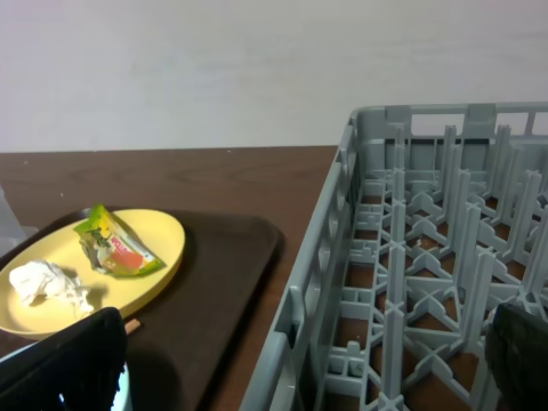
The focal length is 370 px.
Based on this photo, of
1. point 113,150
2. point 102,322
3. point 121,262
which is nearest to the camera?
point 102,322

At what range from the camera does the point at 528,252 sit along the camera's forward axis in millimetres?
312

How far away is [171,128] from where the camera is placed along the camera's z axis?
0.66 m

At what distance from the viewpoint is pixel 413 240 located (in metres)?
0.36

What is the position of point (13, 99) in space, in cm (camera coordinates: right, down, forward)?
(-48.1, -19.6, 71.5)

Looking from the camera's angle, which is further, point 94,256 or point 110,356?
point 94,256

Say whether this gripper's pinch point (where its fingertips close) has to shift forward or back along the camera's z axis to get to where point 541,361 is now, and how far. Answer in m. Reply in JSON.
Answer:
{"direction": "back", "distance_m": 0.023}

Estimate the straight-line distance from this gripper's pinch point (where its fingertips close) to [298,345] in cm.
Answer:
11.3

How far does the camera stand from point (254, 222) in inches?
16.95

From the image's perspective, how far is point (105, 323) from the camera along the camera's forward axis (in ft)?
0.30

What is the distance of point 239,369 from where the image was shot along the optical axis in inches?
10.96

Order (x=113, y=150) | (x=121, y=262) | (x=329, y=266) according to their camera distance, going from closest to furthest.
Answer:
1. (x=329, y=266)
2. (x=121, y=262)
3. (x=113, y=150)

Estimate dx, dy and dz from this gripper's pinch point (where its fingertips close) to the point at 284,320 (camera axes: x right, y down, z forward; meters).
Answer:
(-0.001, 0.026, 0.100)

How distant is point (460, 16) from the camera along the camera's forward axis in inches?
18.50

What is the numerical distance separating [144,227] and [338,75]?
1.130 feet

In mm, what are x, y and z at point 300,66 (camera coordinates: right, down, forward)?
(41, -207, 550)

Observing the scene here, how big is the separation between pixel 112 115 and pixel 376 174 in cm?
48.1

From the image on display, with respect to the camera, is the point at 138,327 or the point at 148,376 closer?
the point at 148,376

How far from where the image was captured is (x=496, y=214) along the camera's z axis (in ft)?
1.20

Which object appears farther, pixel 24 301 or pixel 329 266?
pixel 24 301

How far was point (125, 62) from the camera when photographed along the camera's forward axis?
0.62 m

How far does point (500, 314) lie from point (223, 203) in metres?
0.42

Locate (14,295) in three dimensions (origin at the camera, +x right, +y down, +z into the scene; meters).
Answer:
(-0.253, 0.088, 0.378)

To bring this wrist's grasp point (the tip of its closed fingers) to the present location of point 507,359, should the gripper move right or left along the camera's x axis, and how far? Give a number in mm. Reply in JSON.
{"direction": "right", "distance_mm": 49}

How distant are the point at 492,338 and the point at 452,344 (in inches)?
7.34

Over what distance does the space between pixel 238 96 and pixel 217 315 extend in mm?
383

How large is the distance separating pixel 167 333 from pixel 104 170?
412 millimetres
